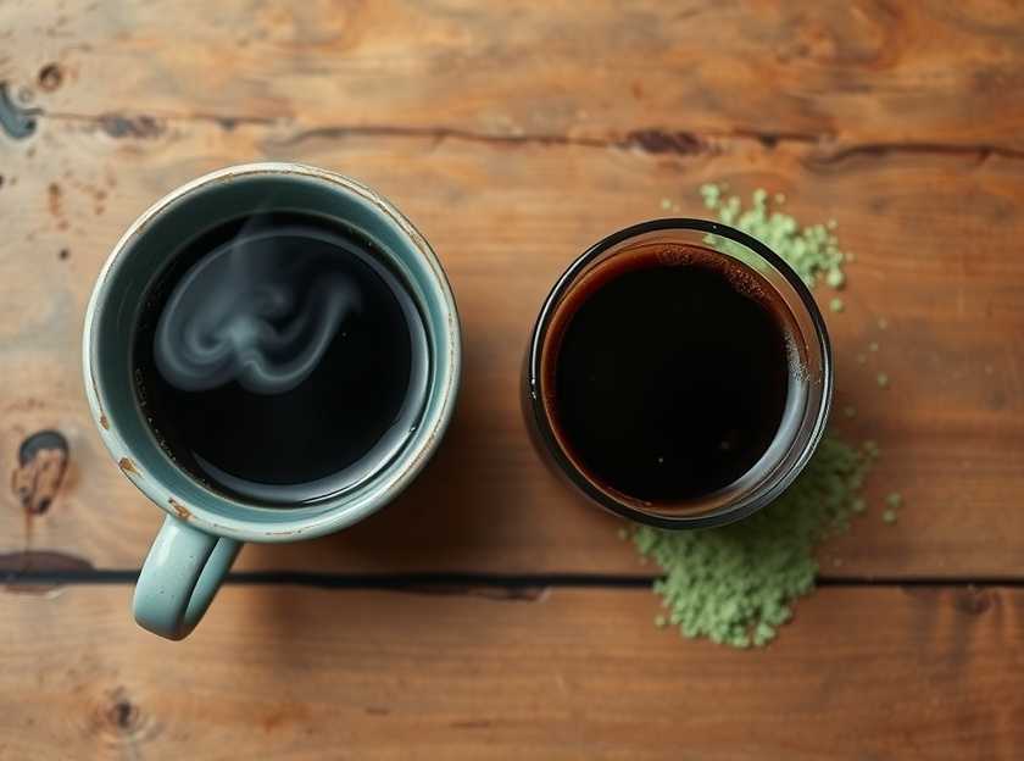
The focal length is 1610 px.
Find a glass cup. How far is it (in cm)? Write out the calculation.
Pixel: (800, 375)
Opposite edges: (534, 328), (827, 416)
Size in pixels = √((827 - 534)² + (416 - 328)²) = 306 px
Real size ≈ 7.5 cm
Depth = focal length × real size / size in pixels = 1610 × 7.5 / 306 = 39.5 cm
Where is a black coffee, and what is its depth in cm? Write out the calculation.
Pixel: (279, 360)
Opposite edges: (143, 311), (421, 406)
Size in pixels = √((421 - 143)² + (406 - 311)²) = 294 px
Real size ≈ 7.3 cm
Depth = focal length × real size / size in pixels = 1610 × 7.3 / 294 = 40.0 cm
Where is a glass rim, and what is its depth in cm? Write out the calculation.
Pixel: (799, 442)
Opposite edges: (569, 266), (784, 488)
Size in pixels = √((784 - 569)² + (488 - 266)²) = 309 px
Real size ≈ 7.4 cm
Depth = focal length × real size / size in pixels = 1610 × 7.4 / 309 = 38.6 cm
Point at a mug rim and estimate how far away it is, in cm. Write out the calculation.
Pixel: (320, 510)
Opposite edges: (250, 539), (316, 170)
Size in pixels = √((316 - 250)² + (539 - 170)²) = 375 px
Real size ≈ 8.6 cm
Depth = focal length × real size / size in pixels = 1610 × 8.6 / 375 = 36.9 cm
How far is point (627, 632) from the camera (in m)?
0.43
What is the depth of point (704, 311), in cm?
40.2
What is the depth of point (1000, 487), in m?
0.44
